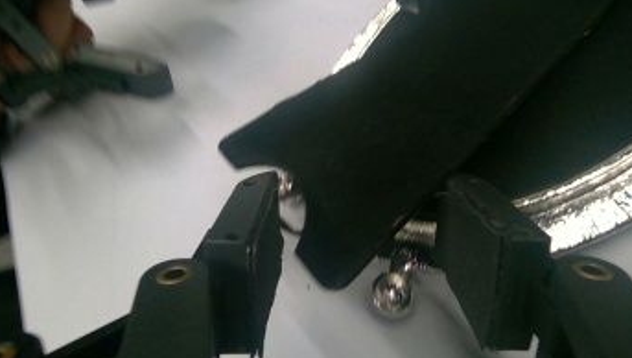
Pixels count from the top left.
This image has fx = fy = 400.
Determine the distance from the back stand at (x=415, y=113) to the spot at pixel (x=354, y=165).
A. 4.4 centimetres
B. 2.5 centimetres
Answer: B
The spot at pixel (x=347, y=327) — depth?
A. 7.2 centimetres
B. 12.0 centimetres
Answer: B
How far is the back stand at (x=415, y=113) from where the picture was taken?
A. 12.2 centimetres
B. 21.9 centimetres
Answer: A
At what distance from the camera does the spot at pixel (x=327, y=35) appear?
A. 34.5 centimetres
B. 19.2 centimetres
Answer: B
Say the depth of the spot at pixel (x=621, y=61).
A. 11.7 centimetres
B. 6.1 centimetres
Answer: A
Let me check the distance from the spot at pixel (x=439, y=65) to the spot at pixel (x=621, y=61).
A. 2.8 centimetres
B. 1.4 centimetres
C. 5.3 centimetres
D. 0.8 centimetres
Answer: C
